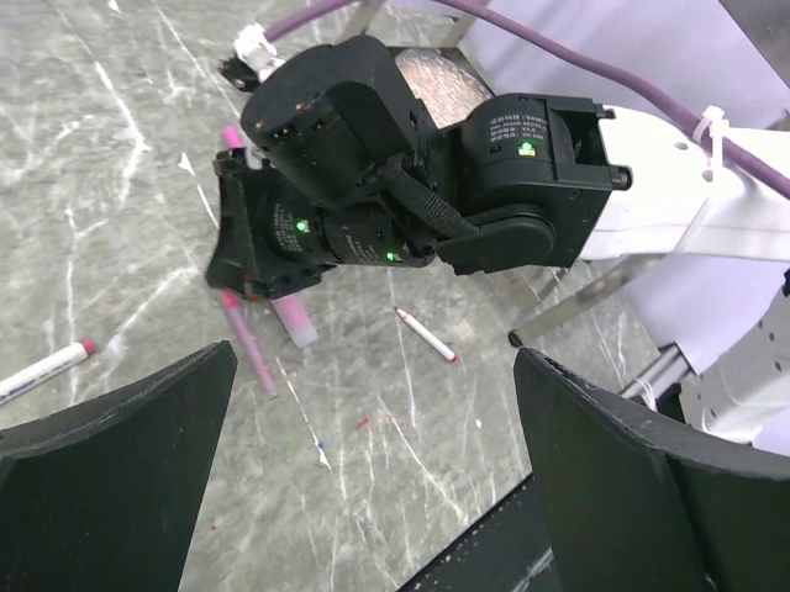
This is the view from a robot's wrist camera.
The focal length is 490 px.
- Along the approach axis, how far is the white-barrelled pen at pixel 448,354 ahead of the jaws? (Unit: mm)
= 201
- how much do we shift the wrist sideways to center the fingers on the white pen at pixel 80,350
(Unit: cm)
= 21.2 left
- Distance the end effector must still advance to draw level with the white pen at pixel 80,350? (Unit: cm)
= 9.9
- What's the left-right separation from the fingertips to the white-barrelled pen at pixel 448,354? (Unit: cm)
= 6.2 right
